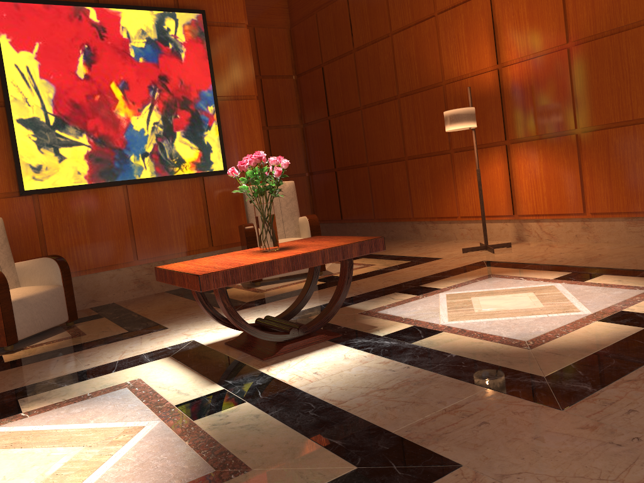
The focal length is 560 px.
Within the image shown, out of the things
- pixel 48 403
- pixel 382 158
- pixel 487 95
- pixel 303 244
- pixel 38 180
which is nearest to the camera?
pixel 48 403

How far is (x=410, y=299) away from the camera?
13.0ft

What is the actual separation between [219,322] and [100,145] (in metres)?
2.85

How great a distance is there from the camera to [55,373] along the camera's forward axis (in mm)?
3232

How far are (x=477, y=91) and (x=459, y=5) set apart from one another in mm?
972

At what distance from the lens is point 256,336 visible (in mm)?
2996

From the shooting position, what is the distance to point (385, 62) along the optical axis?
729 cm

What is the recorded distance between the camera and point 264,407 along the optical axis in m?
2.32

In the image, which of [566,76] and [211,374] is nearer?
[211,374]

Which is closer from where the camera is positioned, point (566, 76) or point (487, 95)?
point (566, 76)

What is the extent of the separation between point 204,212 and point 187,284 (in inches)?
126

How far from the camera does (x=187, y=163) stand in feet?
18.9

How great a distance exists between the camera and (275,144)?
890cm

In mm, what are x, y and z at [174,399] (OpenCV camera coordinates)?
(-677, 828, 2556)

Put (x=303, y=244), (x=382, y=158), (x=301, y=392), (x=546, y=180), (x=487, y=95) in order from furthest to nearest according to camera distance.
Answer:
(x=382, y=158), (x=487, y=95), (x=546, y=180), (x=303, y=244), (x=301, y=392)

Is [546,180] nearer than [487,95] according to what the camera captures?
Yes

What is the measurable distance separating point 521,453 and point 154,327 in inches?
119

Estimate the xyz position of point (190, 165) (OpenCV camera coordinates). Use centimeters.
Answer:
(-137, -56, 579)

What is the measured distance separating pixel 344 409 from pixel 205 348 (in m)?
1.40

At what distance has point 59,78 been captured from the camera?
5119mm

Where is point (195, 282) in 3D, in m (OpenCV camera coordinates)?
(-0.62, 0.31, 2.73)

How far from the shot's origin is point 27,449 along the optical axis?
221cm

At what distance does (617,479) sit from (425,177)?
564 cm
